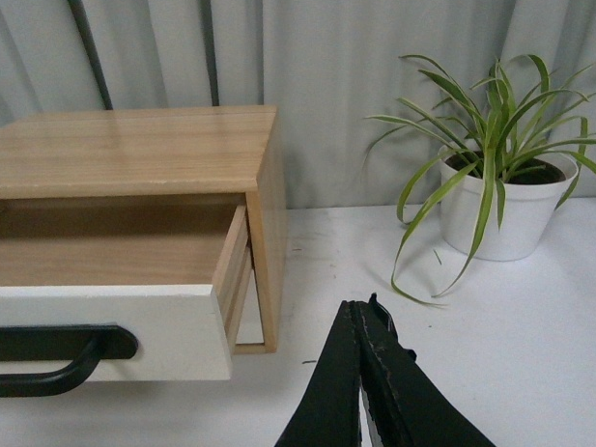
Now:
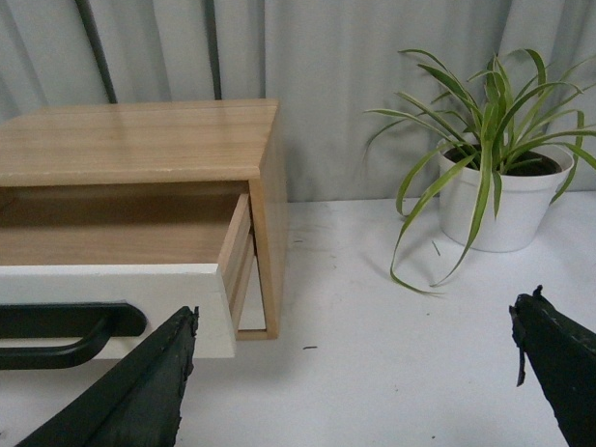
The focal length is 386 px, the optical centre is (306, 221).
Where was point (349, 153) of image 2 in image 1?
[349, 159]
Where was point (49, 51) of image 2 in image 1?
[43, 56]
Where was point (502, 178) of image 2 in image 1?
[506, 186]
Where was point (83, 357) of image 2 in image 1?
[72, 383]
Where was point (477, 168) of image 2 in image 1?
[480, 176]
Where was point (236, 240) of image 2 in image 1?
[232, 256]
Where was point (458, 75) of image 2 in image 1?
[460, 82]
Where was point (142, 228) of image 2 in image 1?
[137, 239]
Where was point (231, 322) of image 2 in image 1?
[226, 343]
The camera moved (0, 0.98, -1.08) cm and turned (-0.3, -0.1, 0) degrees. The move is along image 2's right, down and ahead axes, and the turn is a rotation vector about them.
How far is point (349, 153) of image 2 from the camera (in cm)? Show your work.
Match in image 1: (349, 159)
Lens distortion: small
With the camera's turn undone = (349, 159) rotated by (0.3, 0.1, 0) degrees = (350, 157)
Disparity in y = 157 - 153 = 4 px, too small to triangulate
Estimated depth ~ 66.7 cm
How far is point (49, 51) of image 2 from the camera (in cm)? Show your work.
Match in image 1: (43, 56)
Lens distortion: small
With the camera's turn undone = (43, 56) rotated by (0.3, 0.1, 0) degrees = (43, 54)
Disparity in x = 43 - 49 = -6 px, too small to triangulate
Estimated depth ~ 54.1 cm
